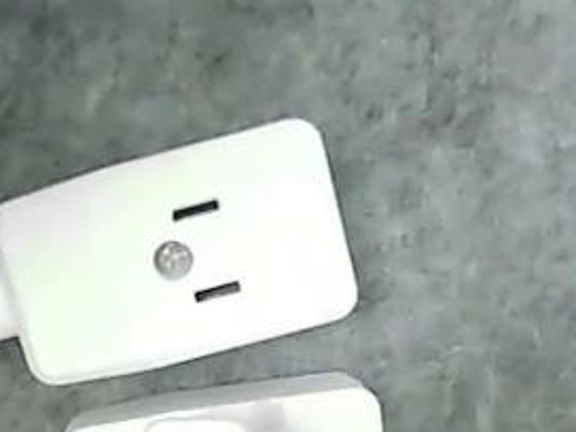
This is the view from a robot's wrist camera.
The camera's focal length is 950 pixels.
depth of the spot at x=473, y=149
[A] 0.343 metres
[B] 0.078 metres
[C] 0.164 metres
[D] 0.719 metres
C
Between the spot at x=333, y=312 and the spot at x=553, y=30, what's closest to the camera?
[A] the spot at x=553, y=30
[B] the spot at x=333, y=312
B
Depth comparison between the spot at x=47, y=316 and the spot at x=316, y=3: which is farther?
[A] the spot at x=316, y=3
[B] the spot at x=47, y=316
A
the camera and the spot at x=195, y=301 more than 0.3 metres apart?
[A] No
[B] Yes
A
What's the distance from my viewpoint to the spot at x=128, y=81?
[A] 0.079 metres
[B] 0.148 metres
B
